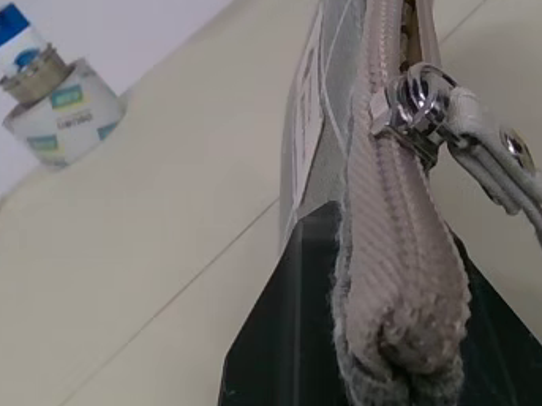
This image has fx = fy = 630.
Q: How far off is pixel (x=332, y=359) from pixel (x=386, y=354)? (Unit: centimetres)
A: Looks like 0.6 cm.
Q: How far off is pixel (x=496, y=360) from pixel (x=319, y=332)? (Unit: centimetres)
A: Looks like 1.8 cm.
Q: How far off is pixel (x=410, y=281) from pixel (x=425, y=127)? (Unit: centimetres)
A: Looks like 2.2 cm.
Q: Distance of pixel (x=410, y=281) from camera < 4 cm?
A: no
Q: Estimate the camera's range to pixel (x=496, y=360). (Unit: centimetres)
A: It's about 6.3 cm away.
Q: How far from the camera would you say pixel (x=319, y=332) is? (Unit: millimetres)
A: About 65 mm.
